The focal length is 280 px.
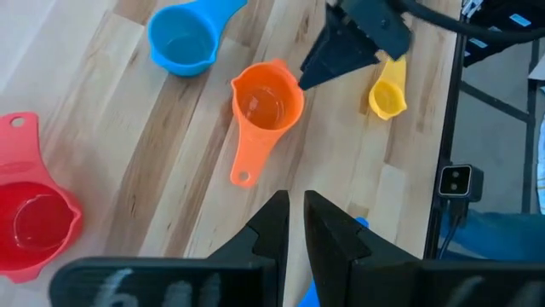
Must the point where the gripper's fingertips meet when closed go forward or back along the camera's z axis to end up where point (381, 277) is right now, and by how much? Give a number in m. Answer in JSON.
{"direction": "back", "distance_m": 0.062}

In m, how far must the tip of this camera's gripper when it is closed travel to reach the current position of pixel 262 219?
0.04

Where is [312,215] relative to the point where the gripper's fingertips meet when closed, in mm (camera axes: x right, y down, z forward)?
(2, 0, -21)

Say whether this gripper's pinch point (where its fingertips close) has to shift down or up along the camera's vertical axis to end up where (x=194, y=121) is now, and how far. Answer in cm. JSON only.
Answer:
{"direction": "up", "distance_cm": 6.0}

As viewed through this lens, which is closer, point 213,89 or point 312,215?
point 312,215

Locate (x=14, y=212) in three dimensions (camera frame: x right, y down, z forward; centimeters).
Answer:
(-24.4, 5.3, 25.6)

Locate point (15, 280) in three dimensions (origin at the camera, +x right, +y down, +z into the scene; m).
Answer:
(-0.210, 0.101, 0.222)

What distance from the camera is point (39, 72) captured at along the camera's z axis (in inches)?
11.31

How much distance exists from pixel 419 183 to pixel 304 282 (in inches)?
8.95

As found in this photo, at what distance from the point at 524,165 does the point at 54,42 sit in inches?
89.19

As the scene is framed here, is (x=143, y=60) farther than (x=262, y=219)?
Yes

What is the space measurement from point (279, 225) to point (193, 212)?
0.26 meters

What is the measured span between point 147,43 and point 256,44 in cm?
13.4

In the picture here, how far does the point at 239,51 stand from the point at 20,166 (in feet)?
0.84

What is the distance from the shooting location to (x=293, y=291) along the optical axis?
33.2 centimetres

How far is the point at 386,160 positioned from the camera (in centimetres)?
40.2

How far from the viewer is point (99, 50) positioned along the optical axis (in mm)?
308

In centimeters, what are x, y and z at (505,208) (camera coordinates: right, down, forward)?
(134.1, 30.5, 158.2)

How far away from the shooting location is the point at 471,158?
1.55m

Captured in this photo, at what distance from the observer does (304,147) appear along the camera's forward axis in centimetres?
36.5

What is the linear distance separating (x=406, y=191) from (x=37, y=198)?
17.61 inches

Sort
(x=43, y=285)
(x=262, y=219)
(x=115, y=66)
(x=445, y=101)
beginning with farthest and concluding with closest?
(x=445, y=101) → (x=115, y=66) → (x=43, y=285) → (x=262, y=219)

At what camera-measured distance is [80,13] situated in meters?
0.31

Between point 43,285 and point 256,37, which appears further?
point 256,37

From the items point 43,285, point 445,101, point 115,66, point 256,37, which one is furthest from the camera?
point 445,101

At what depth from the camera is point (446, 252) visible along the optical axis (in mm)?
394

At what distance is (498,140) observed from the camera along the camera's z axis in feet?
5.39
